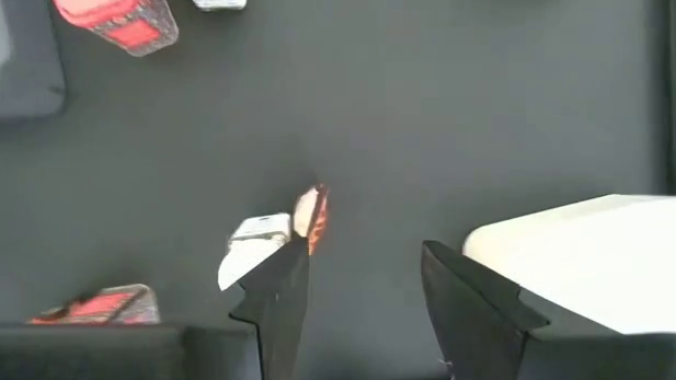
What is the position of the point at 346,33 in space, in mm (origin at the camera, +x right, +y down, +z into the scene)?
(8, -137, 311)

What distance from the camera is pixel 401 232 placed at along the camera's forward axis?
33.8 cm

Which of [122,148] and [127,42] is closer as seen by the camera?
[127,42]

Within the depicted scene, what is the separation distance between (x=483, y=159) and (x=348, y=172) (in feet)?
0.42

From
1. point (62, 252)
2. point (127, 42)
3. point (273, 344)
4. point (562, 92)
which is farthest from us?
point (562, 92)

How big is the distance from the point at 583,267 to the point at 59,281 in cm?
44.9

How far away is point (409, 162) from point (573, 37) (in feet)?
0.63

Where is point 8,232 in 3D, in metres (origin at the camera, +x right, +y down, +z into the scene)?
(-0.289, 0.037, 0.304)

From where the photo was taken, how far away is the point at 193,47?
0.985ft

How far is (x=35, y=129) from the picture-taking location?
296mm

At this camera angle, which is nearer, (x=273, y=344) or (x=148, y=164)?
(x=273, y=344)

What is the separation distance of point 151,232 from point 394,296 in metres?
0.23

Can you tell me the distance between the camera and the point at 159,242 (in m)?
0.32

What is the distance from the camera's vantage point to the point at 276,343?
0.07m

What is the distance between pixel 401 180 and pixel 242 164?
0.14 metres

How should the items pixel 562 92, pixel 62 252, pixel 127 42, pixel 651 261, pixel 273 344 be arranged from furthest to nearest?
pixel 562 92
pixel 62 252
pixel 651 261
pixel 127 42
pixel 273 344

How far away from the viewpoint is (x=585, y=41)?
331 mm

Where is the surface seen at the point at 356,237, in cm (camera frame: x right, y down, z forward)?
(1.7, 4.4, 33.4)

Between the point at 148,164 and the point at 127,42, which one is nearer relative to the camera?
the point at 127,42

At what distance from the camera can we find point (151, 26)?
25.9 centimetres

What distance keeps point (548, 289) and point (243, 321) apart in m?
0.29

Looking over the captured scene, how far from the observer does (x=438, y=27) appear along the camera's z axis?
318 millimetres

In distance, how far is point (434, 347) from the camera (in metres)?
0.35
